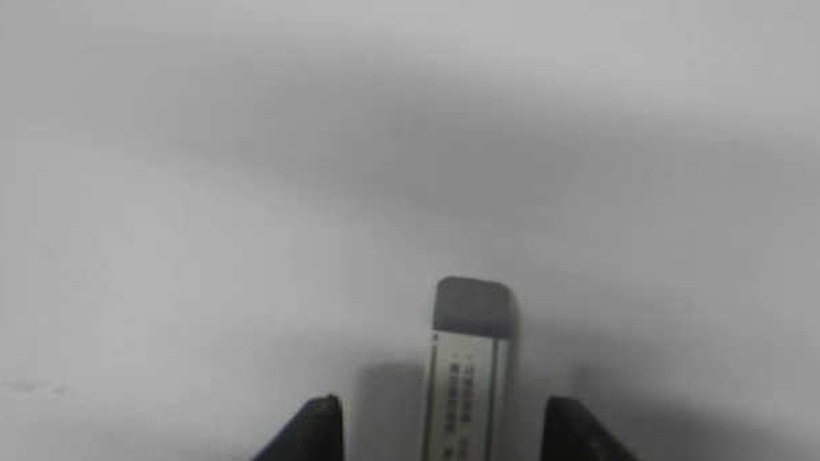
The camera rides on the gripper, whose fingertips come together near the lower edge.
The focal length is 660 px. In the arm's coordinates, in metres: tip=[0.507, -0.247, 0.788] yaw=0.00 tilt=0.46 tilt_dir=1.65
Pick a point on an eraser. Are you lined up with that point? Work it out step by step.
Eraser: pixel (461, 440)
Where the gripper would land: (440, 437)
Offset right in the image ≈ 0.004 m
Offset up in the image ≈ 0.000 m
Image right, in the arm's axes = (cos(yaw), sin(yaw)) = (cos(0.00), sin(0.00)) = (1.000, 0.000)
Image up, in the arm's axes = (-sin(yaw), cos(yaw)) = (0.000, 1.000)
Move = offset right * image right + offset up * image up = 0.004 * (1.000, 0.000) + 0.000 * (0.000, 1.000) = (0.004, 0.000) m
Target = tip + move = (0.507, -0.247) + (0.004, 0.000) = (0.511, -0.247) m
Distance to move = sqrt(0.004^2 + 0.000^2) = 0.004 m
Lined up (within 0.02 m)? 0.004 < 0.02, so yes
